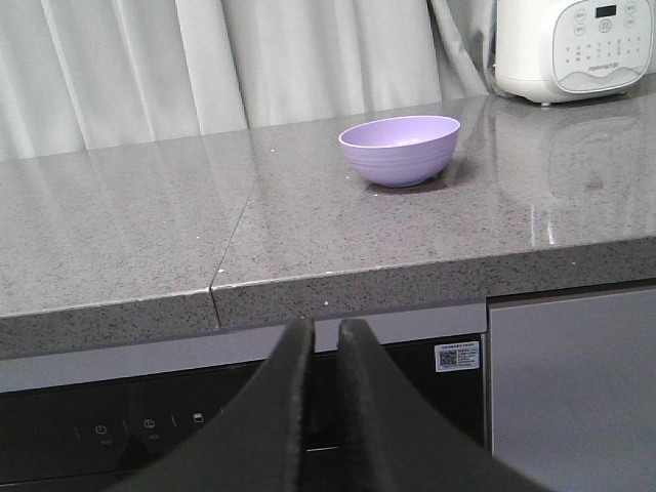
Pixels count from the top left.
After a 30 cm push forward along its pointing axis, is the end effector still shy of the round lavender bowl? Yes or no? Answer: yes
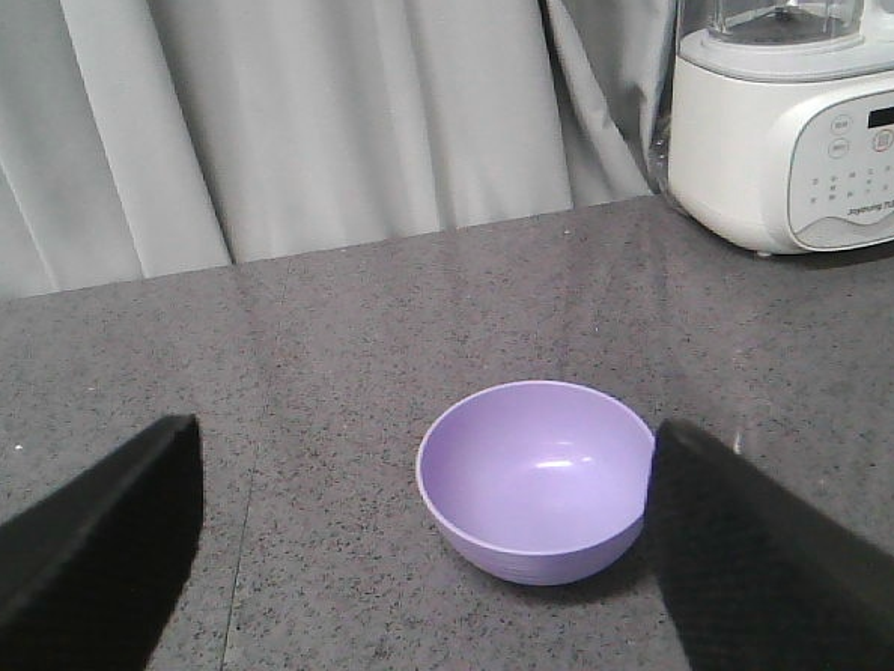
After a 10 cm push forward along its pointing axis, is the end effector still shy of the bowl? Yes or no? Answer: yes
